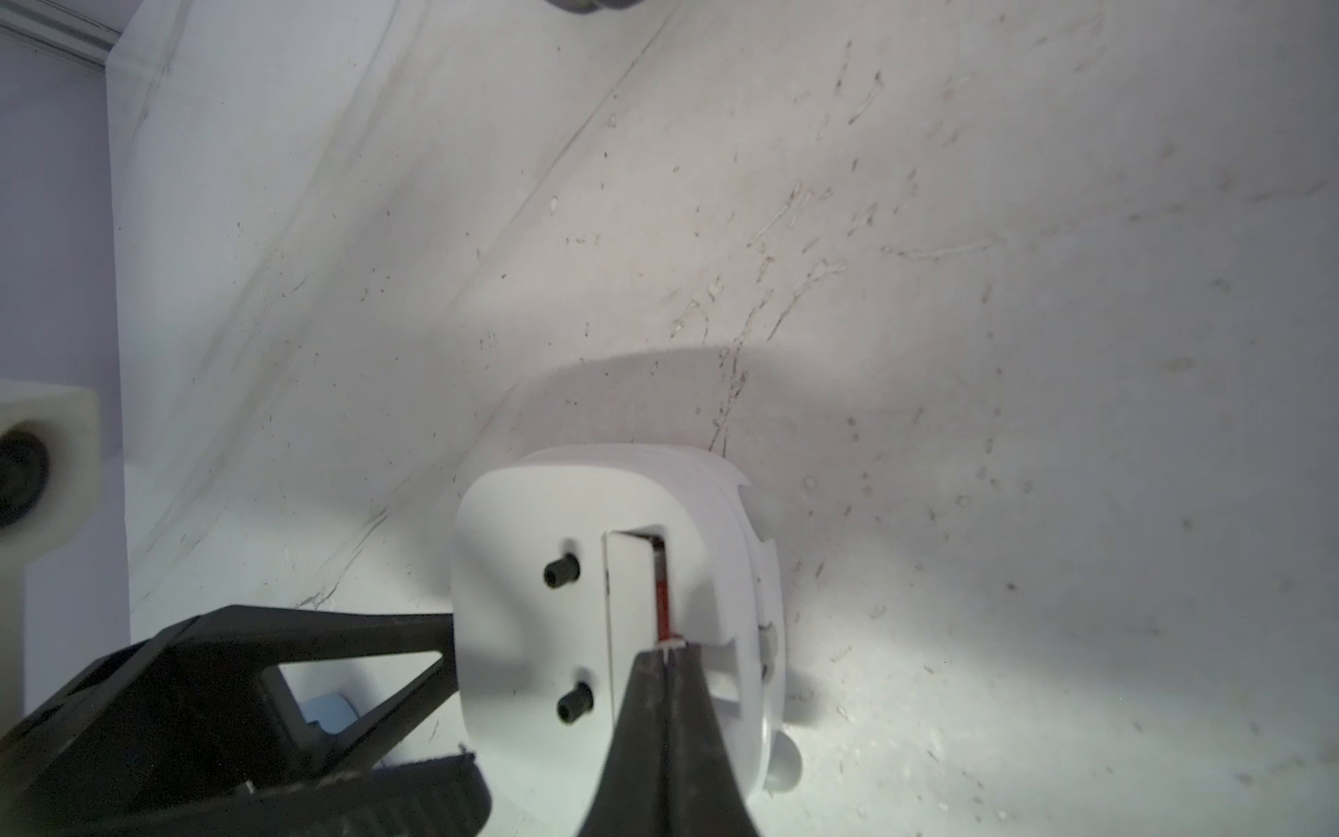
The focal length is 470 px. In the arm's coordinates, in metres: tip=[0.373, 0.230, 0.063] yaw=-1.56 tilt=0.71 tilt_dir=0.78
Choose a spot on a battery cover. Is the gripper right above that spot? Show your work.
Battery cover: at (631, 595)
Going straight down, the gripper lands at: (747, 602)
Gap right in the picture ≈ -0.012 m
Gap up in the picture ≈ 0.011 m
Picture right, in the arm's axes = (cos(yaw), sin(yaw)) = (cos(-1.56), sin(-1.56)) = (0.011, -1.000)
Picture up, in the arm's axes = (-sin(yaw), cos(yaw)) = (1.000, 0.011)
Move = gap right × picture right + gap up × picture up = -0.012 × (0.011, -1.000) + 0.011 × (1.000, 0.011) = (0.011, 0.012) m
Goal = tip + move = (0.373, 0.230) + (0.011, 0.012) = (0.384, 0.242) m
Length of the move = √(0.011² + 0.012²) = 0.016 m
Lined up (within 0.02 m)? 0.016 < 0.02, so yes
